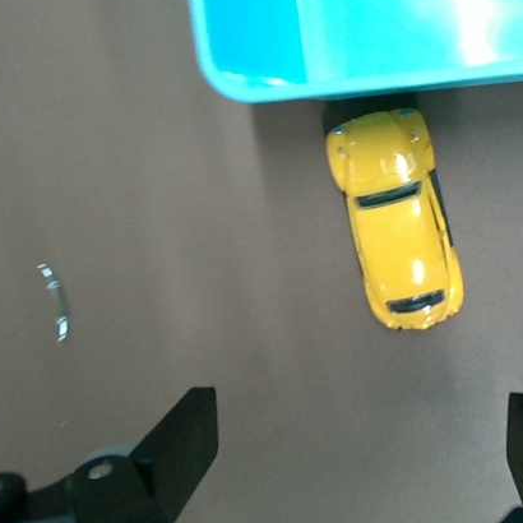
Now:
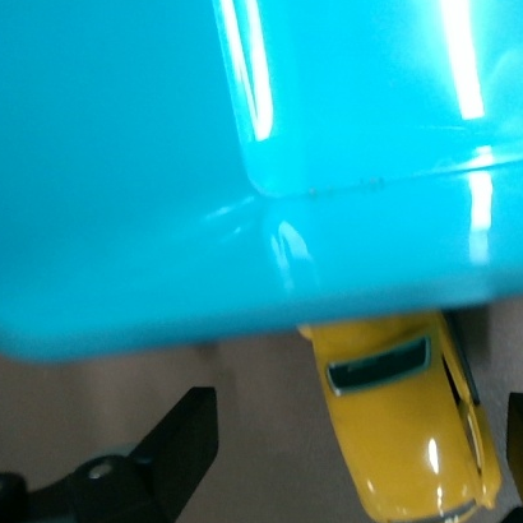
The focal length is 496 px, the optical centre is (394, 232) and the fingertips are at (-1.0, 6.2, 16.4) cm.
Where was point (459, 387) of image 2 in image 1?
[439, 220]
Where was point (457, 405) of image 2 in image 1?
[437, 229]
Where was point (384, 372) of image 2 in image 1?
[391, 198]
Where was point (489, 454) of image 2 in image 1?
[454, 264]
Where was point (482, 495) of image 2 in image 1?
[449, 294]
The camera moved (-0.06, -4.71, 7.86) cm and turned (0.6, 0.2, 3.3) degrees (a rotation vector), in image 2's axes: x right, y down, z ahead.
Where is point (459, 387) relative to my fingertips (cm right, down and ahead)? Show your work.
Same point in image 1: (439, 220)
Lens distortion: small
Corrected for the turn = (439, 220) rotated by (-0.6, -0.2, -3.3) degrees = (437, 223)
Disparity in y = 223 - 387 = -164 px
Pixels from centre = 223 - 232 = -9 px
Depth = (focal length * move down - pixels from centre * move ahead) / disparity = (496 * (-4.71) - (-9) * 7.86) / (-164) = (-2336.16 - (-70.74)) / (-164) = -2265.42 / (-164) = 13.8 cm
Right of the camera = (x - centre x) * depth / focal length = (459 - 394) * 13.8 / 496 = 1.8 cm
Down from the camera = (y - centre y) * depth / focal length = (387 - 232) * 13.8 / 496 = 4.3 cm
Offset = (right, down, depth) - fingertips = (1.8, 4.3, 13.8) - (-1.0, 6.2, 16.4) = (2.8, -1.9, -2.6) cm
Between the fingers? no
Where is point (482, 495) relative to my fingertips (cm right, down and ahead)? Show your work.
Same point in image 1: (449, 294)
Lens distortion: small
Corrected for the turn = (449, 294) rotated by (-0.6, -0.2, -3.3) degrees = (451, 296)
Disparity in y = 296 - 495 = -199 px
Pixels from centre = 296 - 232 = 64 px
Depth = (focal length * move down - pixels from centre * move ahead) / disparity = (496 * (-4.71) - 64 * 7.86) / (-199) = (-2336.16 - 503.04) / (-199) = -2839.2 / (-199) = 14.3 cm
Right of the camera = (x - centre x) * depth / focal length = (482 - 394) * 14.3 / 496 = 2.5 cm
Down from the camera = (y - centre y) * depth / focal length = (495 - 232) * 14.3 / 496 = 7.6 cm
Offset = (right, down, depth) - fingertips = (2.5, 7.6, 14.3) - (-1.0, 6.2, 16.4) = (3.5, 1.4, -2.1) cm
Between the fingers? maybe
